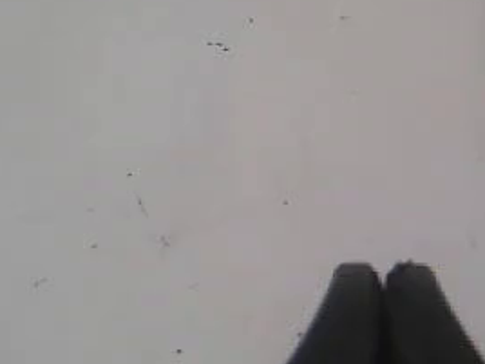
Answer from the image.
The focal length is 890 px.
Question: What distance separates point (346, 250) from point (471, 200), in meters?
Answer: 0.035 meters.

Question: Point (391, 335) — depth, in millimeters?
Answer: 95 millimeters.

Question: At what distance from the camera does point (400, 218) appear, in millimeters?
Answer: 223 millimeters.

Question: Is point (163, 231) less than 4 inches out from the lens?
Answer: No.

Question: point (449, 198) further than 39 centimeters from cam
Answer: No.

